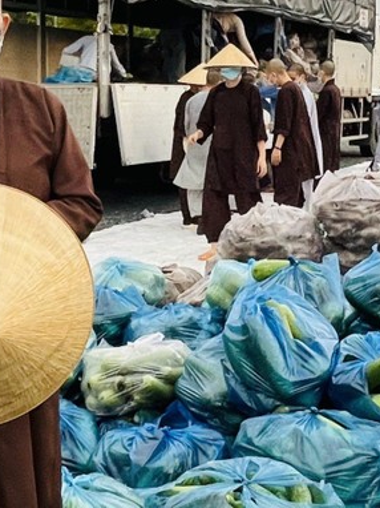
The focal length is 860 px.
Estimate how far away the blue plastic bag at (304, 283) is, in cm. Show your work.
Endpoints: (260, 281), (343, 334)
Physical size ~ 35.7 cm
Apparent size = sqrt((343 - 260)**2 + (334 - 281)**2) = 98 px
Depth = focal length * physical size / apparent size = 860 * 35.7 / 98 = 313.3 cm
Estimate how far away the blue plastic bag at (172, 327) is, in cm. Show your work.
Endpoints: (130, 320), (221, 329)
Physical size ~ 36.1 cm
Apparent size = sqrt((221 - 130)**2 + (329 - 320)**2) = 91 px
Depth = focal length * physical size / apparent size = 860 * 36.1 / 91 = 341.2 cm
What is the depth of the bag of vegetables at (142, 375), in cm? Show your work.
Endpoints: (81, 378), (191, 352)
Physical size ~ 38.2 cm
Apparent size = sqrt((191 - 81)**2 + (378 - 352)**2) = 113 px
Depth = focal length * physical size / apparent size = 860 * 38.2 / 113 = 290.7 cm
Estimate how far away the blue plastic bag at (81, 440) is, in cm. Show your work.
Endpoints: (73, 402), (75, 472)
Physical size ~ 22.4 cm
Apparent size = sqrt((75 - 73)**2 + (472 - 402)**2) = 70 px
Depth = focal length * physical size / apparent size = 860 * 22.4 / 70 = 275.2 cm
